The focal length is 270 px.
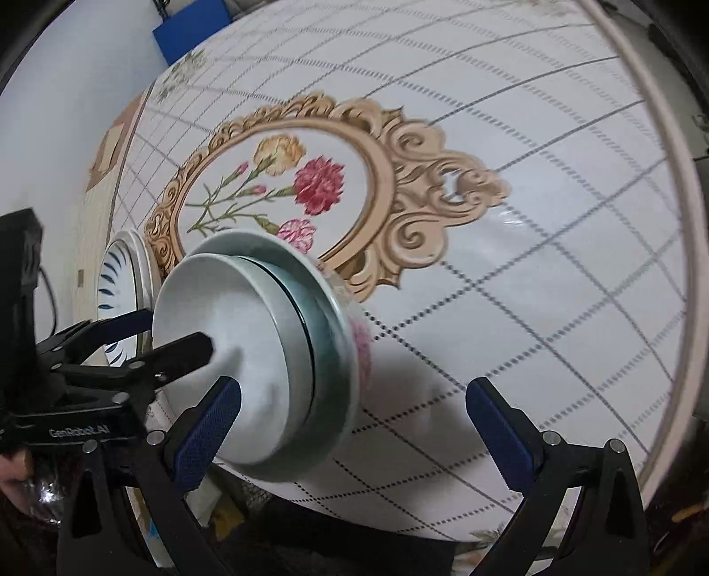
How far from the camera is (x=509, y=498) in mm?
147

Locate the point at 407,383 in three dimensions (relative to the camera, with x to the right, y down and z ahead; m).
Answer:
(0.037, 0.056, 0.176)

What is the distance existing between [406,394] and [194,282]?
15.2 cm

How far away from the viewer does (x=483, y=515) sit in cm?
15.3

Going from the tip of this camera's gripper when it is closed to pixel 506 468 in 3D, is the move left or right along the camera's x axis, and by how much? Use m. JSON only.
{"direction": "right", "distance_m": 0.051}

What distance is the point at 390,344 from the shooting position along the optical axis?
180 mm

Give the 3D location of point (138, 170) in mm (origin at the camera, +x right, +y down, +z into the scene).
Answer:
(-358, -218, 313)

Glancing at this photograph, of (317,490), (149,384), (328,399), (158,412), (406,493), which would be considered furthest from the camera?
(158,412)

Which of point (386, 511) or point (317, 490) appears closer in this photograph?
point (386, 511)

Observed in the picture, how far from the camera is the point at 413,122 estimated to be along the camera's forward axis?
0.551 feet

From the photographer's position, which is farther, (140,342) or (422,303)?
(140,342)

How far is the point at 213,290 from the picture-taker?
0.139m

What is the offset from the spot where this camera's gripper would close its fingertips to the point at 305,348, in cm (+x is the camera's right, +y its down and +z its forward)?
(-2.1, -1.6, -1.7)

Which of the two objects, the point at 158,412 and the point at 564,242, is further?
the point at 158,412

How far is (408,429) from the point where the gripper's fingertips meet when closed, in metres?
0.082

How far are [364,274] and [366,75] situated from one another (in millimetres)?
179

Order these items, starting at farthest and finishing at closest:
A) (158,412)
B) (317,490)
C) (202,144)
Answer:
(158,412)
(202,144)
(317,490)

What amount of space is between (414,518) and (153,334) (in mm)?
247

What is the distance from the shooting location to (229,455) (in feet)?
0.425

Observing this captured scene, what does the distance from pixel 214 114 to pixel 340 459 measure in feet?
1.280

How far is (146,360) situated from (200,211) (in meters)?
0.202

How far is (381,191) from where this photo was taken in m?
0.179

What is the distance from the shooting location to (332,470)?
0.650 feet

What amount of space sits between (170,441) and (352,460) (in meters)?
0.164

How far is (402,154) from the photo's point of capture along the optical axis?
0.565ft

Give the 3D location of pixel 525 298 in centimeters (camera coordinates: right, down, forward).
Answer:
(10.9, -0.1, 14.8)

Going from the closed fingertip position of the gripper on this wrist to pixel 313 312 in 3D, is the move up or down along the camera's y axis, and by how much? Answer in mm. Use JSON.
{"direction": "up", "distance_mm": 31}
